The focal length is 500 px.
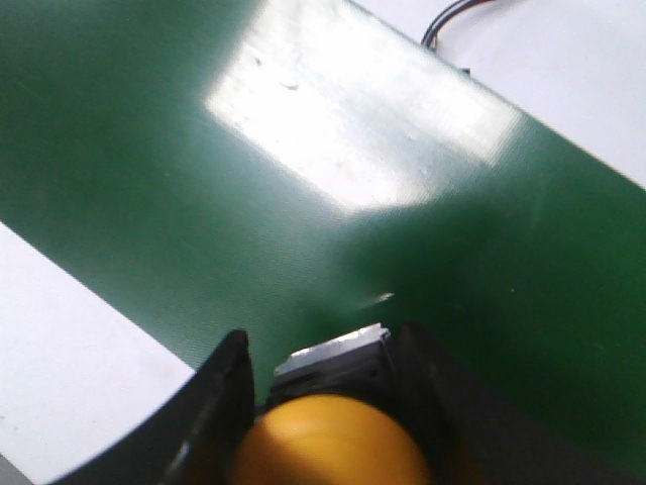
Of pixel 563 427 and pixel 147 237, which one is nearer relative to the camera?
pixel 563 427

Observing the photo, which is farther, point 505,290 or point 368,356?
point 505,290

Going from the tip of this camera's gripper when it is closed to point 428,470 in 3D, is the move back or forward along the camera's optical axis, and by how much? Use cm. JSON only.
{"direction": "back", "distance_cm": 3.0}

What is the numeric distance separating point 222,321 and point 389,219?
0.248 feet

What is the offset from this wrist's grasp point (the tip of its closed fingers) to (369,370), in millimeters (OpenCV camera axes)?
(9, 0, -1)

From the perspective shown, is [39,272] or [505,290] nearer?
[505,290]

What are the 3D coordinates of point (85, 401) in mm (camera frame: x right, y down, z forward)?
(-131, 95, 280)

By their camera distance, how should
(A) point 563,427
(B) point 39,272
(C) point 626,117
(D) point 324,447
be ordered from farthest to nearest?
(B) point 39,272, (C) point 626,117, (A) point 563,427, (D) point 324,447

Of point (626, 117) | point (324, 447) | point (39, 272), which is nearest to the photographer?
point (324, 447)

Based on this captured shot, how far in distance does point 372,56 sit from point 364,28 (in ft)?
0.034

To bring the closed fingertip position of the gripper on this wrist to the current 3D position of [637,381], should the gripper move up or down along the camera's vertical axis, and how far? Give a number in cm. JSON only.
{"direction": "down", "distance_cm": 1.9}

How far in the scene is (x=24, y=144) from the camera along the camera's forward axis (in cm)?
20.7

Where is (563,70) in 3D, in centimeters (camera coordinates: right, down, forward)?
(11.6, -7.6, 23.9)

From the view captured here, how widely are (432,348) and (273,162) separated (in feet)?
0.363

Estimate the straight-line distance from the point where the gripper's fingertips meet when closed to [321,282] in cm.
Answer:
7.2

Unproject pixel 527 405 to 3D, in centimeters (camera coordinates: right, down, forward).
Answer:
(7.3, 6.2, 17.7)

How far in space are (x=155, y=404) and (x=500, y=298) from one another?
195mm

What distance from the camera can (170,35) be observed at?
19.5cm

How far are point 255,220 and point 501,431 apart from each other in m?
0.134

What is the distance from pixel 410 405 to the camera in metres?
0.103

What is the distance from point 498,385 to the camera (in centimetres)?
17.8

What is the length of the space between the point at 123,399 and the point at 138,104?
167 millimetres

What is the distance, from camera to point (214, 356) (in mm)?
99

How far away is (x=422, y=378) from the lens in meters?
0.091

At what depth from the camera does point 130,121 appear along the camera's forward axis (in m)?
0.199

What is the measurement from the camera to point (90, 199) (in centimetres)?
20.3

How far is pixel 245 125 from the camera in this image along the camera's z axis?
0.191 m
